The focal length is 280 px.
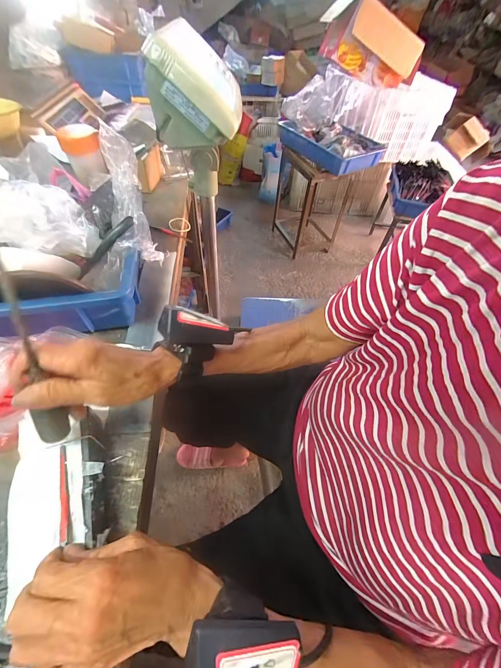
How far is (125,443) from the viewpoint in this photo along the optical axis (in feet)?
1.046

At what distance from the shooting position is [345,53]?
134.9 cm

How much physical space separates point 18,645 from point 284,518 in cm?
29.1

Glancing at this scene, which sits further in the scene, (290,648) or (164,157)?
(164,157)

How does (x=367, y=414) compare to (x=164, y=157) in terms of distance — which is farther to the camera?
(x=164, y=157)

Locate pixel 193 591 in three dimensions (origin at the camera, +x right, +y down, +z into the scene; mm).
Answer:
(-41, 186, 202)

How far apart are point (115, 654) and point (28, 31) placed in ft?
4.858

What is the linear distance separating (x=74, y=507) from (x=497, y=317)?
1.136 ft

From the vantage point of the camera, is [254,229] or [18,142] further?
[254,229]

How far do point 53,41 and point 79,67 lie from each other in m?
0.083

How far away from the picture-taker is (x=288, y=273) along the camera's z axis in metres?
1.489

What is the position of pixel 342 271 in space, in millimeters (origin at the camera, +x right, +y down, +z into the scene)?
(486, -330, 1480)

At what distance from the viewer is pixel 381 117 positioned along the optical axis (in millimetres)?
1288

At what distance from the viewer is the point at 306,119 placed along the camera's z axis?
1.289 meters

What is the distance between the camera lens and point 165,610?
191 mm

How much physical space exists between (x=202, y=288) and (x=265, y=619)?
1112mm

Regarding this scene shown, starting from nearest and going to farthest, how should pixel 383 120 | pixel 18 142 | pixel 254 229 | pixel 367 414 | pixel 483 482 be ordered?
pixel 483 482, pixel 367 414, pixel 18 142, pixel 383 120, pixel 254 229

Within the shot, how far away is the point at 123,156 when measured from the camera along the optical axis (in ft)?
1.506

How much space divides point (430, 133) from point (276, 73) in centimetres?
130.8

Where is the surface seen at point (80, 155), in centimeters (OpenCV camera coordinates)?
(-33.6, -35.4, 55.5)

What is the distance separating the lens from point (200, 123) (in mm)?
449

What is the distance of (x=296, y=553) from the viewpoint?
347mm

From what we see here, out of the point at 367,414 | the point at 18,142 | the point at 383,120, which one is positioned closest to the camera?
the point at 367,414
